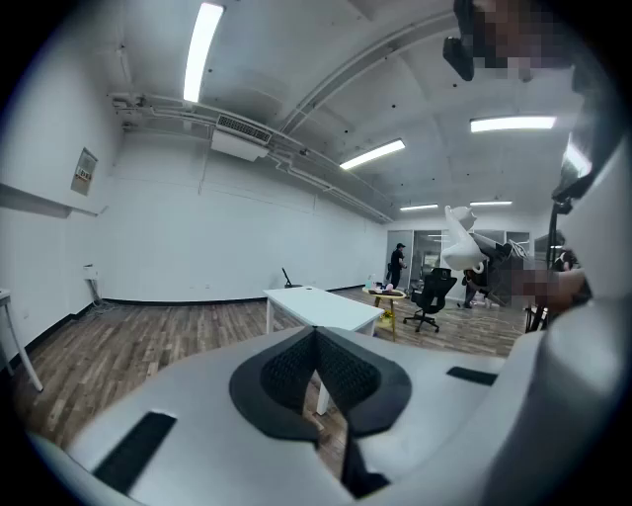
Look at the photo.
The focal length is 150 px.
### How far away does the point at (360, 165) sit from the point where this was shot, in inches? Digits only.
150.8

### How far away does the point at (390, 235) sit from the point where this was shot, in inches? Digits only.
236.4

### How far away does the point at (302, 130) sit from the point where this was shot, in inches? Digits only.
104.6

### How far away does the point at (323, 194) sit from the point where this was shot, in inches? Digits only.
161.2

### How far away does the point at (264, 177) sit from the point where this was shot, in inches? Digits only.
118.3

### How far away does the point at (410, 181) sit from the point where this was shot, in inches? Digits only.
164.5

